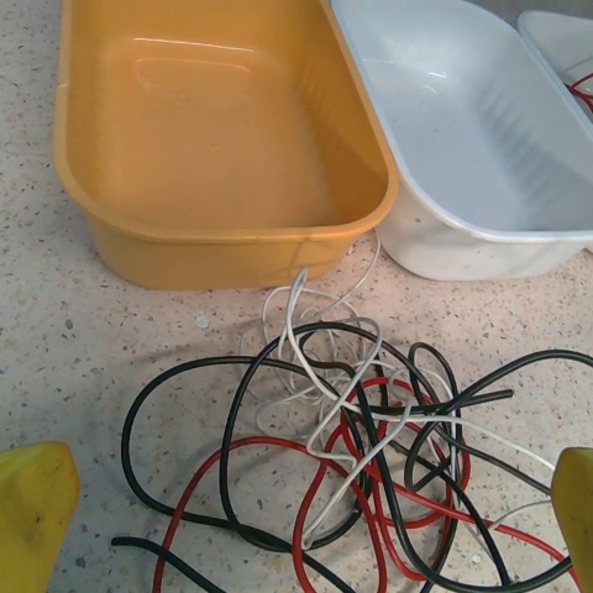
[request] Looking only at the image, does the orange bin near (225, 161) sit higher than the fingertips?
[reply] Yes
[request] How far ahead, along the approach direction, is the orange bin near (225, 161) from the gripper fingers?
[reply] 0.249 m
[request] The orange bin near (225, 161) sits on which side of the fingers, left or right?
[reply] Left
